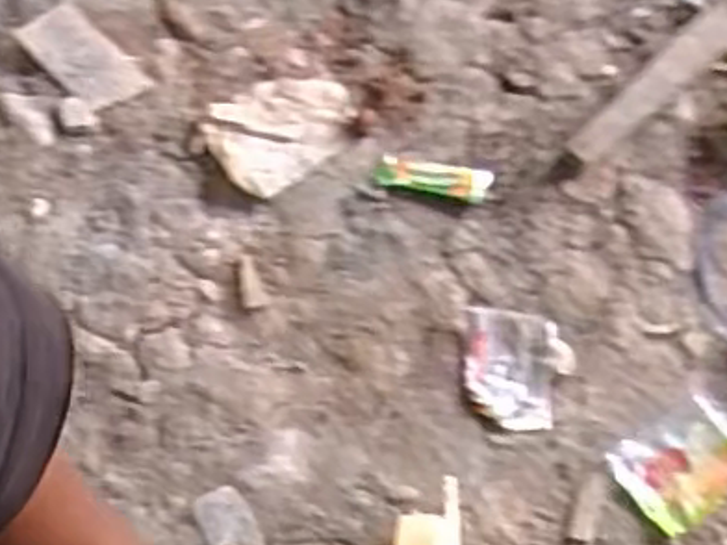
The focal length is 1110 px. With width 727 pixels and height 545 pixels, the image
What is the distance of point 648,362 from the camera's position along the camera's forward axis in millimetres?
1481

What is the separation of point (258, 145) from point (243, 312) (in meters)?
0.243

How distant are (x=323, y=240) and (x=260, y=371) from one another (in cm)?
20.7

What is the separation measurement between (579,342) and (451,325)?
0.173 m

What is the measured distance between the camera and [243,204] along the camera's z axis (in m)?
1.532

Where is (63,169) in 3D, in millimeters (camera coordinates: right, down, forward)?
(-422, -144, 1556)

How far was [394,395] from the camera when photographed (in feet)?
4.699

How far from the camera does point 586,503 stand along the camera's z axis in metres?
1.400

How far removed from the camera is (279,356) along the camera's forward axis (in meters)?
1.442

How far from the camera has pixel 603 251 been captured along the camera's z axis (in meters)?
1.543

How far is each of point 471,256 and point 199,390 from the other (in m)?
0.409

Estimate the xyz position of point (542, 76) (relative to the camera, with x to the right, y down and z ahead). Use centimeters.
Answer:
(25.1, -27.4, 163.2)

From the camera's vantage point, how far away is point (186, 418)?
139.2 centimetres

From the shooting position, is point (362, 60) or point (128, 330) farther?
point (362, 60)

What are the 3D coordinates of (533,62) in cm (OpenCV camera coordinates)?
(24.1, -29.9, 165.5)

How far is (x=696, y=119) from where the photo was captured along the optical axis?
63.61 inches

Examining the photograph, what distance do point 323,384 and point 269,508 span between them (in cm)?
17.8

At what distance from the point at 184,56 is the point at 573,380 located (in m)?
0.716

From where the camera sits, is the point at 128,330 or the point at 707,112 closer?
the point at 128,330

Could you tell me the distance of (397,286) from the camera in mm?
1491

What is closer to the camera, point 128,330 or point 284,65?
point 128,330
